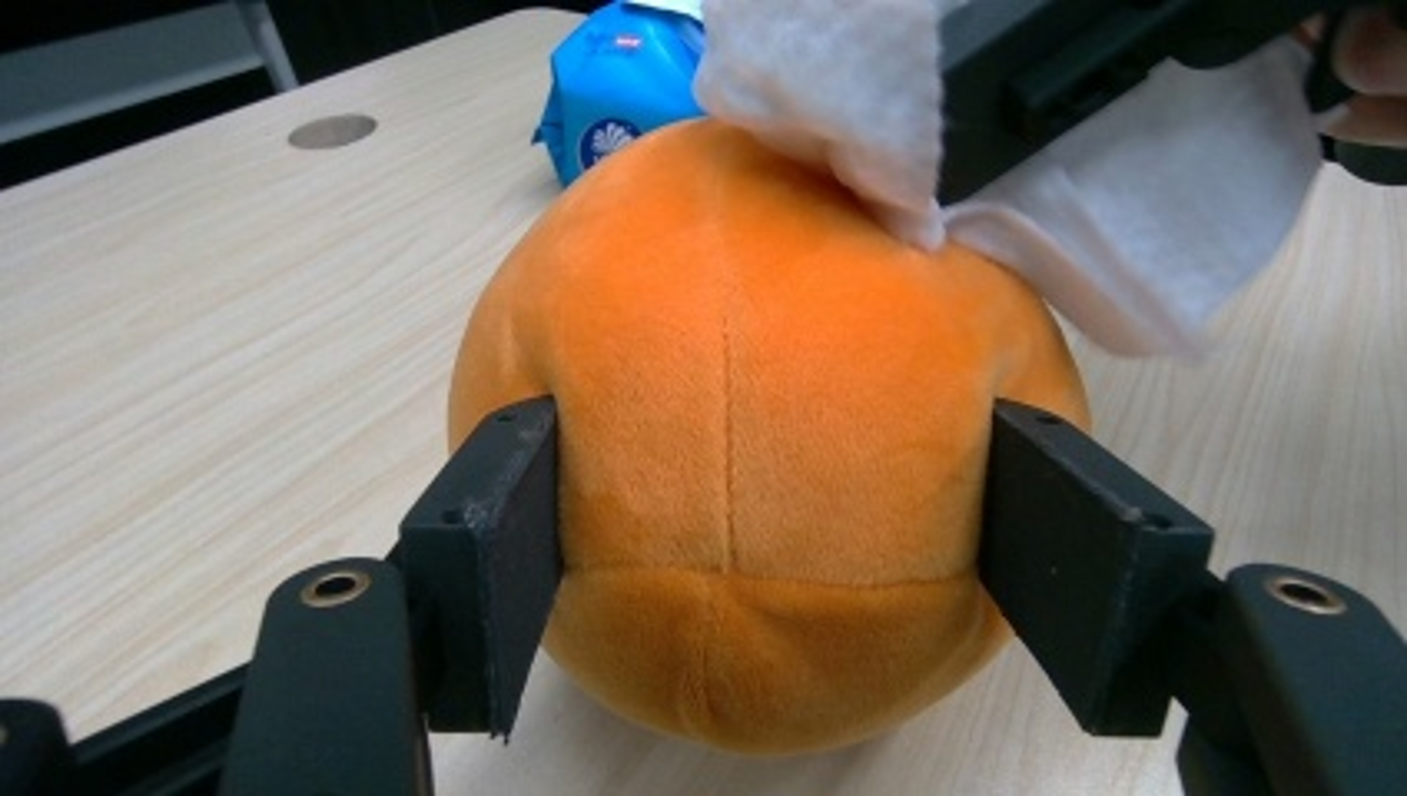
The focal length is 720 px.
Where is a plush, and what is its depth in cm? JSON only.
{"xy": [774, 356], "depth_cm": 8.0}
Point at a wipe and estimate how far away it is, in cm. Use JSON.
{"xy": [1139, 220], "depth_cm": 10.9}
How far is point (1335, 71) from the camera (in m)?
0.10
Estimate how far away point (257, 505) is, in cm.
21.7
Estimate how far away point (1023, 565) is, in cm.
8.1
